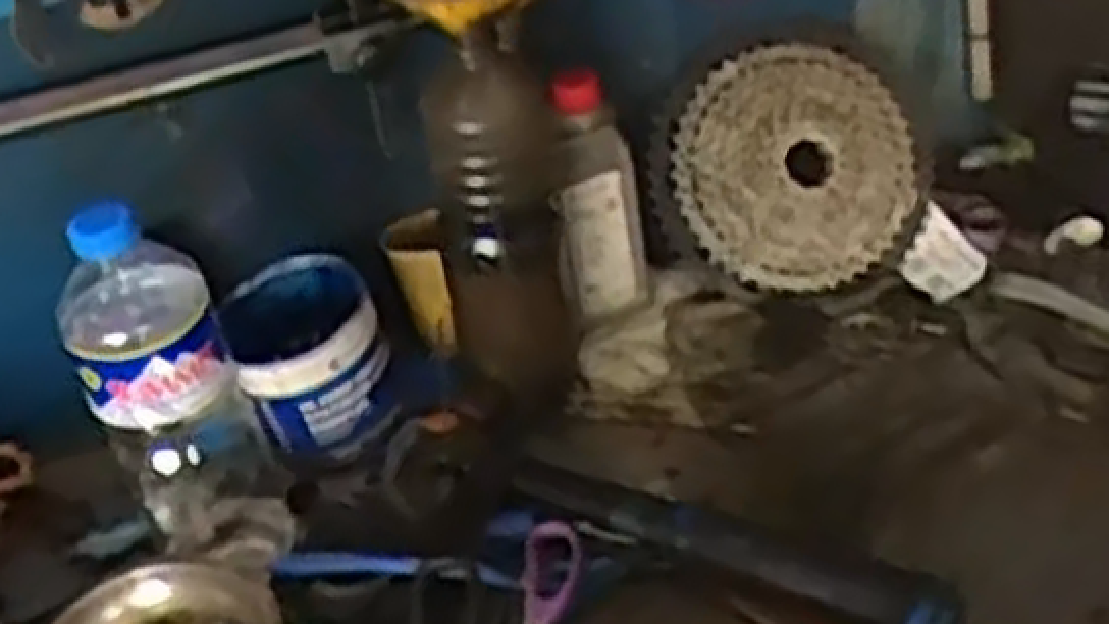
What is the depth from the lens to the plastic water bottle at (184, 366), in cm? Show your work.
Opposite edges: (118, 203), (261, 565)
Real size across the view ≈ 21.4 cm
Size in pixels = √((261 − 118)² + (565 − 203)²) = 389 px
Focal length ≈ 1480 px
Depth = focal length × real size / size in pixels = 1480 × 21.4 / 389 = 81.4 cm
